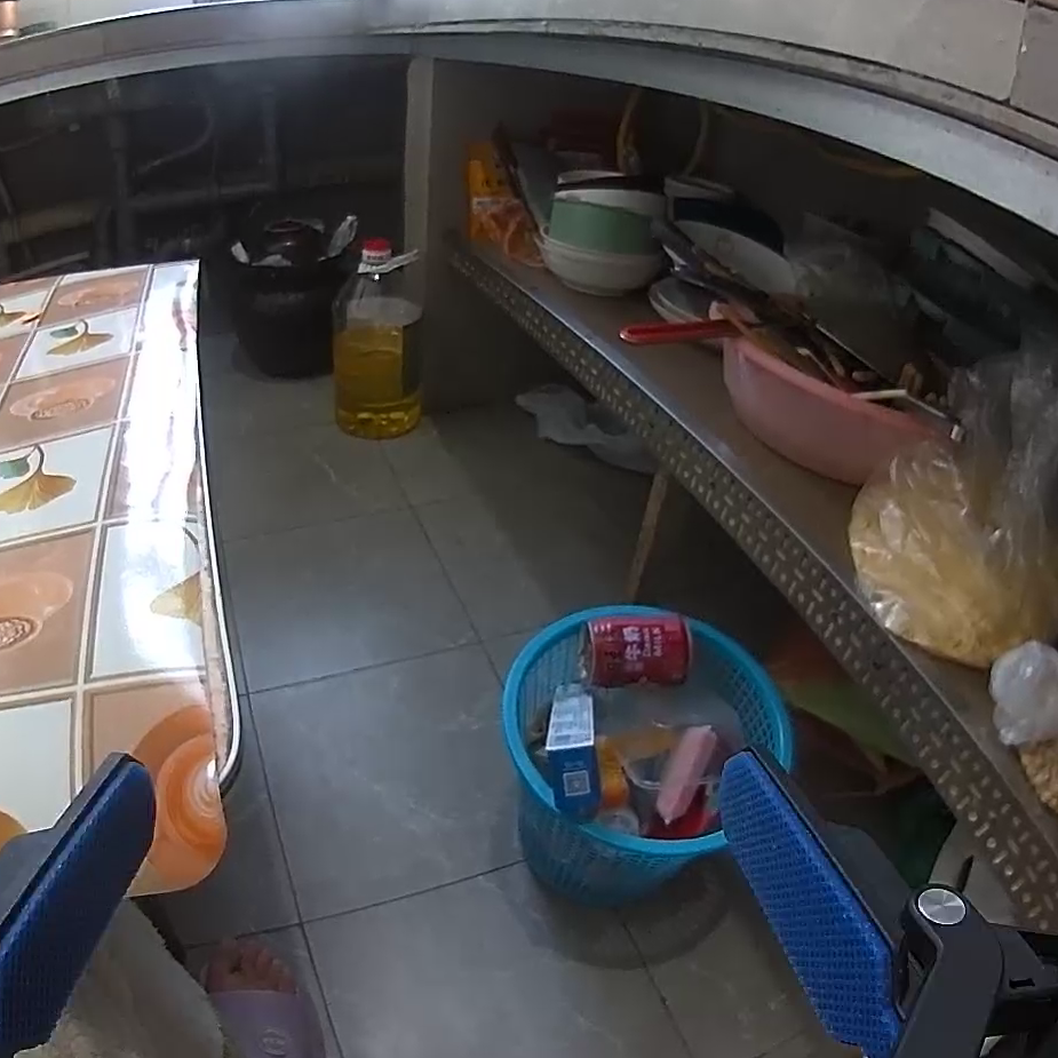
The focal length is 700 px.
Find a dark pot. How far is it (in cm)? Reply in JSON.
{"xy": [286, 297], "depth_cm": 123.7}
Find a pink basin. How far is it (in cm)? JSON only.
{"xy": [812, 412], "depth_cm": 51.1}
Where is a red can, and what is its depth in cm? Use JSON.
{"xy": [637, 650], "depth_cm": 56.9}
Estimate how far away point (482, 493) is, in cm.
112.0
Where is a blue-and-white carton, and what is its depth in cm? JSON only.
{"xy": [572, 732], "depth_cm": 48.4}
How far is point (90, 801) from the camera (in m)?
0.09
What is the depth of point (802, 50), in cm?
27.5
